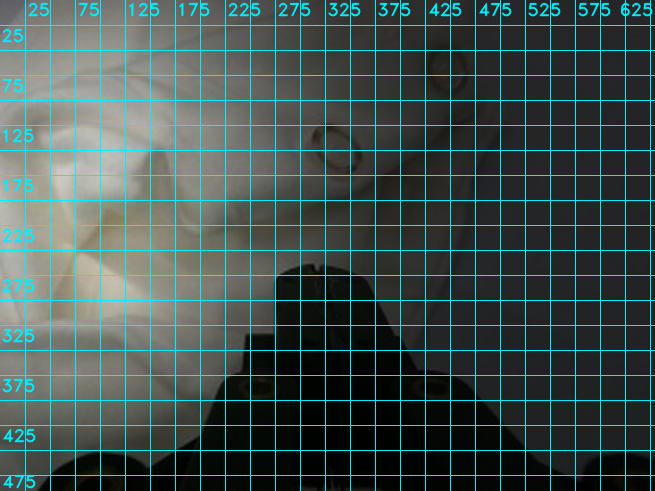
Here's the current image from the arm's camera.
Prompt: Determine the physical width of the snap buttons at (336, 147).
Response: 0.5 inches

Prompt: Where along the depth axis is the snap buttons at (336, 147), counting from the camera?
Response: 4.6 inches

